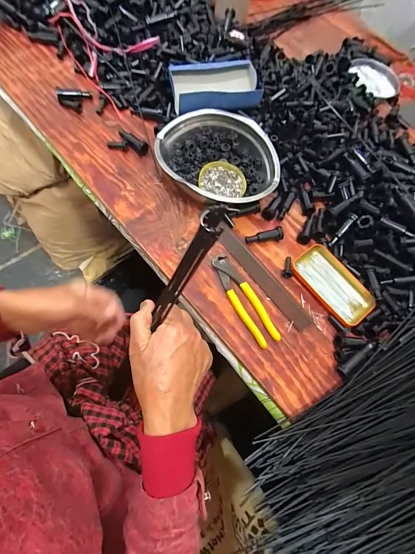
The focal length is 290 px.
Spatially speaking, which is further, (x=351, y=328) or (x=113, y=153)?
(x=113, y=153)

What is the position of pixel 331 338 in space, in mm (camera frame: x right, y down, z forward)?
(202, 104, 478)

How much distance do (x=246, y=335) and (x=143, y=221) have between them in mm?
266

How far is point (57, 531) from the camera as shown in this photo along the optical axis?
0.599 feet

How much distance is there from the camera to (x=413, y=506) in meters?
0.360

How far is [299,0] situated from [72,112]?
0.825 meters

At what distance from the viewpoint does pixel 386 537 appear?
0.347 metres

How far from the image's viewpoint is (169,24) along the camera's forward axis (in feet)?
2.243

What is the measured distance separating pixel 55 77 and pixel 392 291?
2.606 feet

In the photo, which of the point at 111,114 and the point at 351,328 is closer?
the point at 351,328

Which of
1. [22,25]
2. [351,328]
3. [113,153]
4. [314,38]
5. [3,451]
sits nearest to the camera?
[3,451]

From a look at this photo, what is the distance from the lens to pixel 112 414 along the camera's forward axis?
1.491 feet

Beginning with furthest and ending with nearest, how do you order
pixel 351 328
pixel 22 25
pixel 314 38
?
pixel 314 38, pixel 22 25, pixel 351 328

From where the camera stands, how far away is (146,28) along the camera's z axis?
0.678m

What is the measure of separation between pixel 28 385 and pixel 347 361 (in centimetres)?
51.4

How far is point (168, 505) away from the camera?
9.87 inches

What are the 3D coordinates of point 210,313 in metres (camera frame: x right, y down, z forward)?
(0.005, 0.062, 0.469)

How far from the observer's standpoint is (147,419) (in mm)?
263

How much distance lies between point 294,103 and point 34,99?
515mm

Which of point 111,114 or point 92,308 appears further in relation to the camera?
point 111,114

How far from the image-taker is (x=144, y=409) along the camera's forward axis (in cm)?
26.8

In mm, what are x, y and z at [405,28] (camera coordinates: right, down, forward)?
(1027, -1274, 1669)

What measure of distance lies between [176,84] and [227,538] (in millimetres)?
1009
